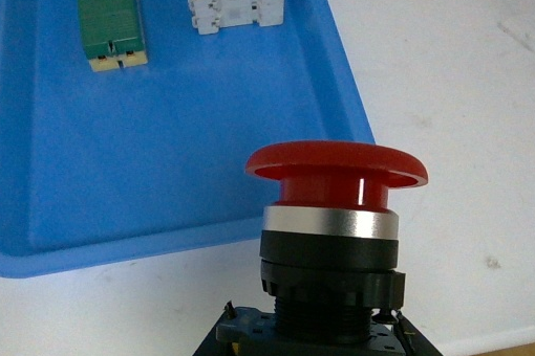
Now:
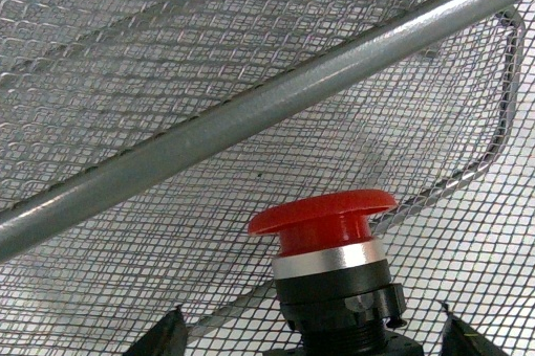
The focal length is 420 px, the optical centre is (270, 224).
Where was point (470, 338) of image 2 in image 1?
on the gripper
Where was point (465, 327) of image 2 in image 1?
on the gripper
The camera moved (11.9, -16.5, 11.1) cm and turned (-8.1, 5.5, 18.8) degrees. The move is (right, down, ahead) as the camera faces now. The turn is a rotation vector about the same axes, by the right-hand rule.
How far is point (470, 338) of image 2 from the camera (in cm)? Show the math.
In image 1: it moves with the camera, so can't triangulate
Depth ≈ 9.1 cm
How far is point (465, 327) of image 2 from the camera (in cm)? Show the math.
In image 1: it moves with the camera, so can't triangulate
Depth ≈ 9.6 cm
